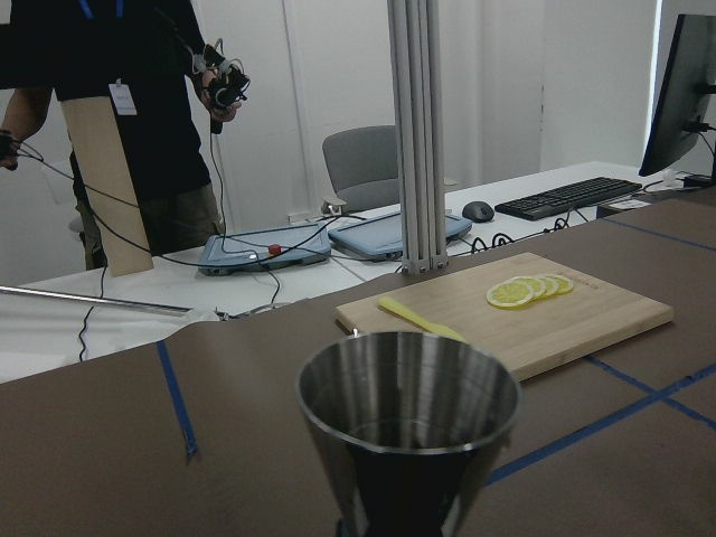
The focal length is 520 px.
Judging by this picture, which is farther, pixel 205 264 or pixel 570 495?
pixel 205 264

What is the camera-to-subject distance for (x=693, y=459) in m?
0.41

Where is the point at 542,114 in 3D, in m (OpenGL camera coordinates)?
(0.880, 0.753, -2.497)

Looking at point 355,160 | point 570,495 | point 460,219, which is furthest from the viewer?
point 355,160

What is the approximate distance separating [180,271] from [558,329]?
88.7cm

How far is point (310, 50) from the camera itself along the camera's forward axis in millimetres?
2558

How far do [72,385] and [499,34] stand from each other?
256.2cm

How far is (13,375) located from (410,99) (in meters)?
0.72

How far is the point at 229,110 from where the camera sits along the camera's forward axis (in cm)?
134.5

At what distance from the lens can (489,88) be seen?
2673 millimetres

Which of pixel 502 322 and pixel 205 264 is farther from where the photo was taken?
pixel 205 264

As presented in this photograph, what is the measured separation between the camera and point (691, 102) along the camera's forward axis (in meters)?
1.18

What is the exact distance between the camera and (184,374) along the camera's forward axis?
1.926 ft

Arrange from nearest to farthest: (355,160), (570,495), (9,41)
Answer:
(570,495) < (9,41) < (355,160)

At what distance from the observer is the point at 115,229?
116.4 cm

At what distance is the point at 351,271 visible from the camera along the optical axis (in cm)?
111.1

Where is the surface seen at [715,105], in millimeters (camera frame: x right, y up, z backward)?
(894, 416, -1295)

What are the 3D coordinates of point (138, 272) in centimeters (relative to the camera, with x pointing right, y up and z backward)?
(-51.3, -0.2, -121.0)

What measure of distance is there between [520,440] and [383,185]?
202.7 centimetres

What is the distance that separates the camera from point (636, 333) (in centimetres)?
58.1

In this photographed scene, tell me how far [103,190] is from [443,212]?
0.78 m

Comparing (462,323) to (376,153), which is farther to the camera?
(376,153)

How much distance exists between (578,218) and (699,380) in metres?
0.86
